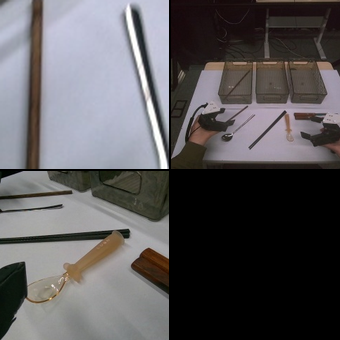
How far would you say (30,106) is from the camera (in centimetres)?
17.0

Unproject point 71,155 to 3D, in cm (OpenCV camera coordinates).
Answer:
(-0.6, 3.3, 16.0)

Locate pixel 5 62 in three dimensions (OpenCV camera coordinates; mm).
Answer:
(-44, -12, 185)

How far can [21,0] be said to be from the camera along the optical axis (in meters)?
0.212

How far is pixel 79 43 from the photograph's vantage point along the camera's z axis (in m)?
0.198

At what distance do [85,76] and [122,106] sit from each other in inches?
1.00

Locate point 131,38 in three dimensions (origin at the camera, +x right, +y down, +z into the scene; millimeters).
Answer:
(27, -27, 204)

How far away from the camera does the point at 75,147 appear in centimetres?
16.2

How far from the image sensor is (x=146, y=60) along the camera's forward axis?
0.642ft

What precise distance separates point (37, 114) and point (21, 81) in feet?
0.073

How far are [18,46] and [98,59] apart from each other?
4.6 centimetres

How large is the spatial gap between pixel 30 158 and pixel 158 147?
0.199ft

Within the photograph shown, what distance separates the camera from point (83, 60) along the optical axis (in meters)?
0.191

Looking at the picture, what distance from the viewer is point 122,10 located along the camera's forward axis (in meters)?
0.217

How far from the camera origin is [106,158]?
161 mm

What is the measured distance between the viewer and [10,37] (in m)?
0.195
